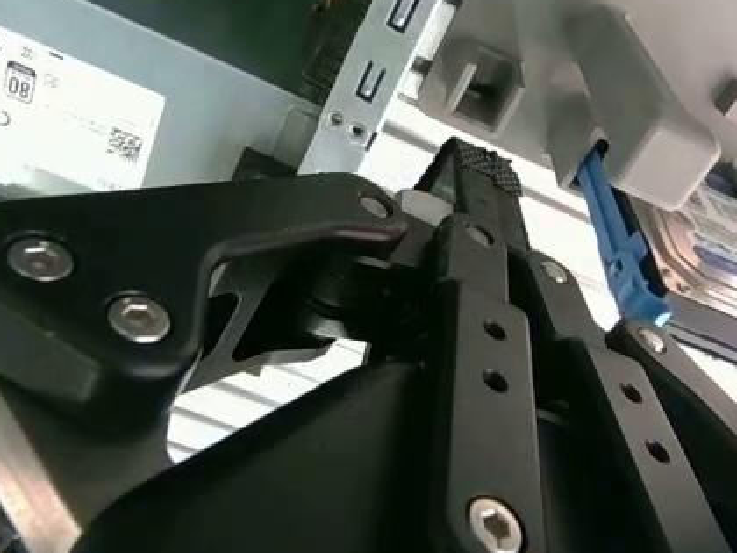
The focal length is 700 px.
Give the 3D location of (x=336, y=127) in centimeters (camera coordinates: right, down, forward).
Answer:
(-0.9, -4.3, 19.8)

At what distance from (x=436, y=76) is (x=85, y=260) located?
0.998 ft

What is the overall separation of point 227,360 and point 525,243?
2.38 inches

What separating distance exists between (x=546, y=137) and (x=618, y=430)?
1.012 ft

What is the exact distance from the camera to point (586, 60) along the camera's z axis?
32.0cm

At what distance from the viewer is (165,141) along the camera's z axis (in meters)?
0.222

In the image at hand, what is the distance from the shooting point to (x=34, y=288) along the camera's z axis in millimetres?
72

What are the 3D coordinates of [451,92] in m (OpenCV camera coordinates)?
(0.039, -0.087, 0.320)

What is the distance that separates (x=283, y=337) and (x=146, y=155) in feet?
0.453

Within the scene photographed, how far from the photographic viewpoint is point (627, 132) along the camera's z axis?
0.231 metres

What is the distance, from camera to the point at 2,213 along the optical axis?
0.255 feet

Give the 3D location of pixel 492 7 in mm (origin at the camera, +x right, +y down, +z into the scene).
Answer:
(61, -132, 331)

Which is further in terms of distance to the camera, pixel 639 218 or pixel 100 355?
pixel 639 218

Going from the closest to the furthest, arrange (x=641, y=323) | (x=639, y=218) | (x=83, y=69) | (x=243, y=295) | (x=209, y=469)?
(x=209, y=469) < (x=243, y=295) < (x=641, y=323) < (x=83, y=69) < (x=639, y=218)

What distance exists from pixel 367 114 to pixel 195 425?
406mm

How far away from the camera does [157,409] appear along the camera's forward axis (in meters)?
0.074

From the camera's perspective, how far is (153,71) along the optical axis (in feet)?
0.684

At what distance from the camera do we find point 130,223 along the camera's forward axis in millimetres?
86

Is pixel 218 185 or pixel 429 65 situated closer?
pixel 218 185

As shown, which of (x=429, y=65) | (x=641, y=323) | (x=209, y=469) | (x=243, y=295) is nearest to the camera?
(x=209, y=469)

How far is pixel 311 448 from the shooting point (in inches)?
2.89

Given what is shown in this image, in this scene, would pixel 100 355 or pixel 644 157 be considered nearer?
pixel 100 355

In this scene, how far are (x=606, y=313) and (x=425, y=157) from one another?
6.27 inches
